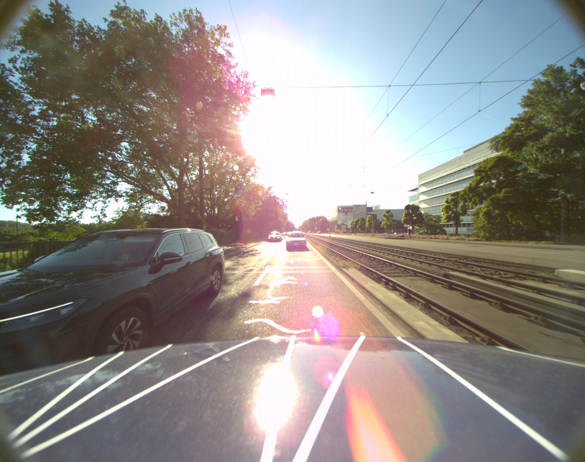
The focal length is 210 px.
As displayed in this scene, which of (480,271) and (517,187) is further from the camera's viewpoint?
(517,187)

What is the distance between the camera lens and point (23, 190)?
927 centimetres

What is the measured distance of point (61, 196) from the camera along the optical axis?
9.57 metres

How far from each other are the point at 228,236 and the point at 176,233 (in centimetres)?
934

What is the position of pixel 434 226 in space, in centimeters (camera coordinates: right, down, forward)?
(3937, -200, 5755)

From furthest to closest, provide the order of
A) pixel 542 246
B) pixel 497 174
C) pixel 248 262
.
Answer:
pixel 497 174, pixel 542 246, pixel 248 262

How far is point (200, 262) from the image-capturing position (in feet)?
14.3

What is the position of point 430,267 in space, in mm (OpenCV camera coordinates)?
(5854, 1450, 8815)

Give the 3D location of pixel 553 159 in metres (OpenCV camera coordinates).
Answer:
(23.13, -6.58, 18.28)

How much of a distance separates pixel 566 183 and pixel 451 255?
12906 mm

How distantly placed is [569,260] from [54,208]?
24.6 metres

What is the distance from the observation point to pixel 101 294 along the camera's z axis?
7.27 ft

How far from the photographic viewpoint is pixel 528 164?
16.6 meters

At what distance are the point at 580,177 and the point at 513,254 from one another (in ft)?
28.5

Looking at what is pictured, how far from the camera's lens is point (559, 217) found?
17761 mm

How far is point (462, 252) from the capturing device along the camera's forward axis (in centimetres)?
1381

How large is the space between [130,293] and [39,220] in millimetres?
11689

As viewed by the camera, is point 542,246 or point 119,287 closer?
point 119,287

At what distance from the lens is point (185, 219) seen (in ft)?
59.9

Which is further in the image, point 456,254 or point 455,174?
point 455,174

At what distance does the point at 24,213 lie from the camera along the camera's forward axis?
9.15 m

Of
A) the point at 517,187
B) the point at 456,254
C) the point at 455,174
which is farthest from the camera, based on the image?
the point at 455,174

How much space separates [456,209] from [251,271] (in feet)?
108
